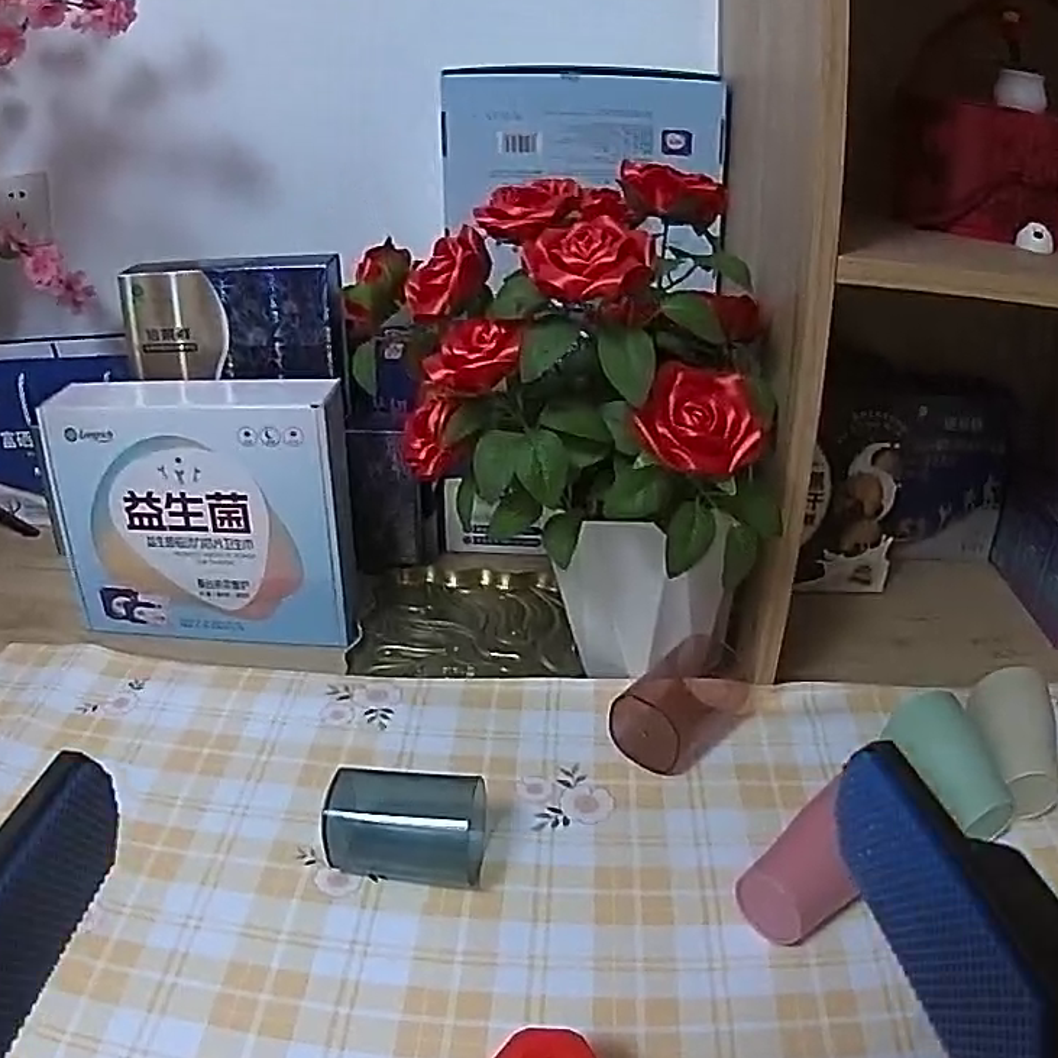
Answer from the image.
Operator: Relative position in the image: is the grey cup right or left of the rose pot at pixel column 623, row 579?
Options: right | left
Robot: left
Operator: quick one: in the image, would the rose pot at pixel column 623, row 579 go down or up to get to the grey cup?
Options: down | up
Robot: down
